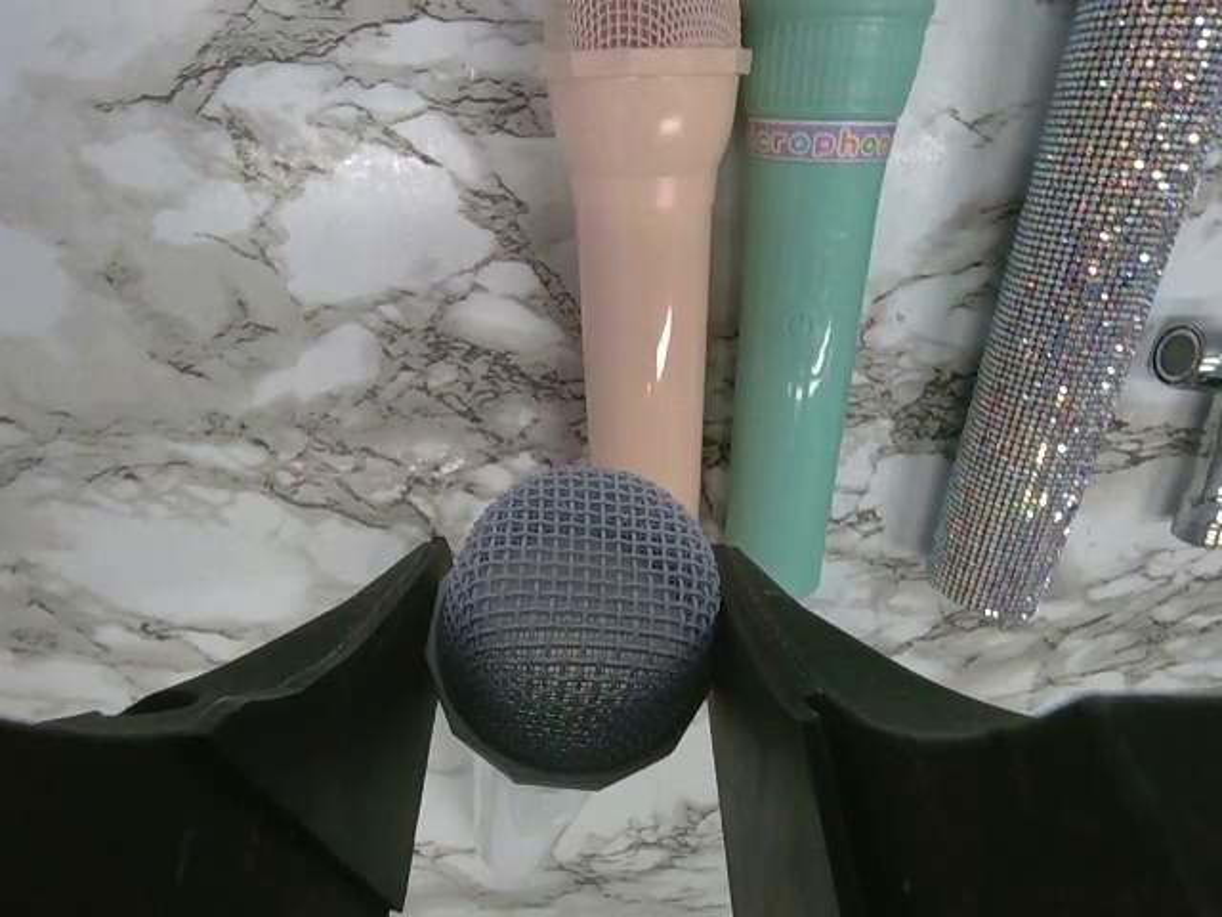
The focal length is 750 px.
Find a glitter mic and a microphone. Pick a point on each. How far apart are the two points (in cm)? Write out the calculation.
Glitter mic: pixel (1131, 123), depth ≈ 18.7 cm
Microphone: pixel (569, 640), depth ≈ 11.7 cm
Difference across the image ≈ 17.8 cm
Depth difference = 18.7 − 11.7 = 7.0 cm
Distance = √(difference across the image² + depth difference²) = √(17.8² + 7.0²) = 19.1 cm
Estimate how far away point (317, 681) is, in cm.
8.2
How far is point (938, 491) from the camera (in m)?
0.27
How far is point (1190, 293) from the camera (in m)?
0.24
